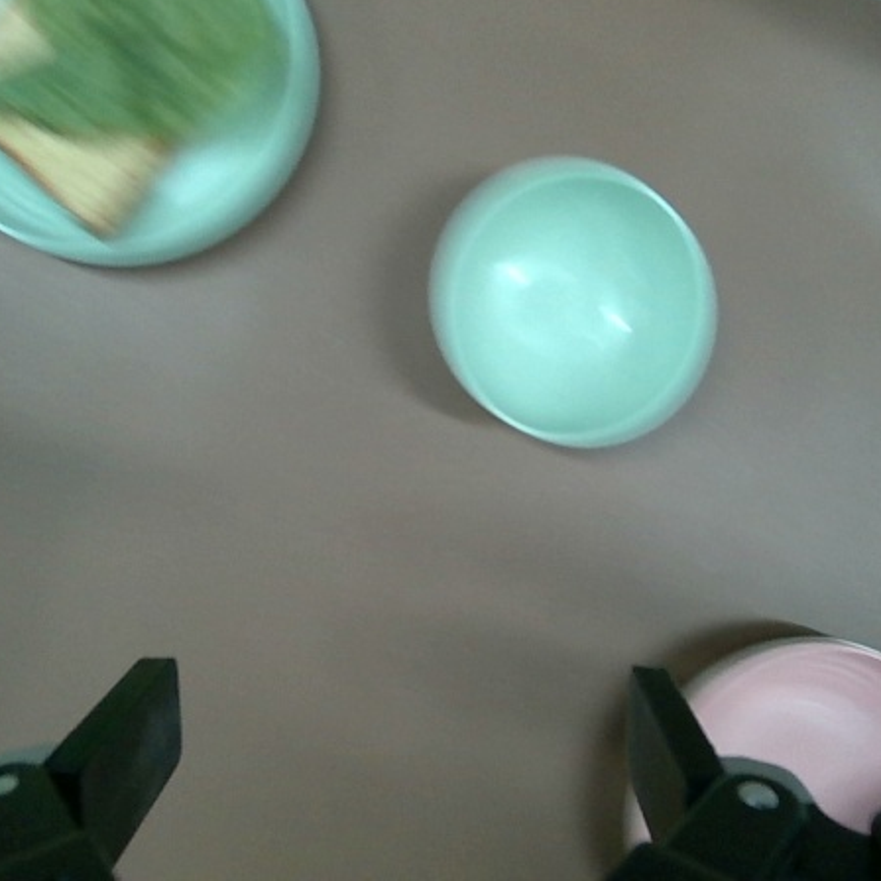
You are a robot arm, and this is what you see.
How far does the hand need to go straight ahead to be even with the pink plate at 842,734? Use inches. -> 9.9 in
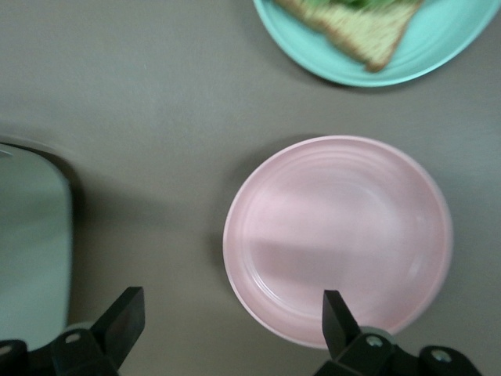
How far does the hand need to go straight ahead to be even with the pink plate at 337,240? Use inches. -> 5.0 in
